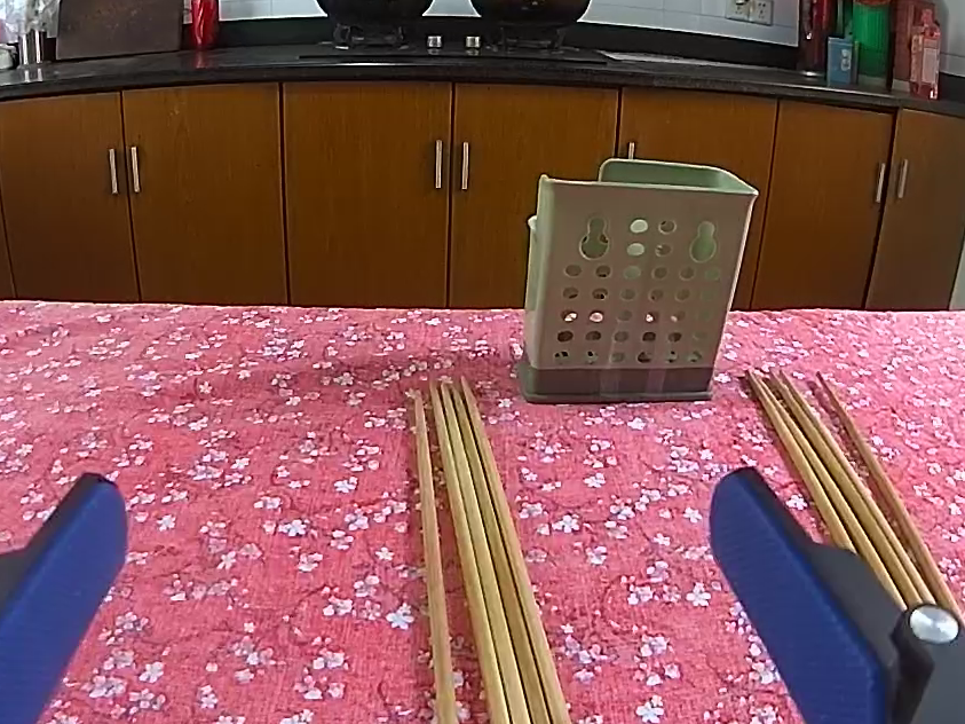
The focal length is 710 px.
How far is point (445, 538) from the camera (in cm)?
31.5
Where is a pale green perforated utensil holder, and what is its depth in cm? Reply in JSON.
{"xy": [634, 282], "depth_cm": 40.6}
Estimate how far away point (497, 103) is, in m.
1.509
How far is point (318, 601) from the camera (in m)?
0.273
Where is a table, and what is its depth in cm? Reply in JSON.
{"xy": [85, 409], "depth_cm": 39.7}
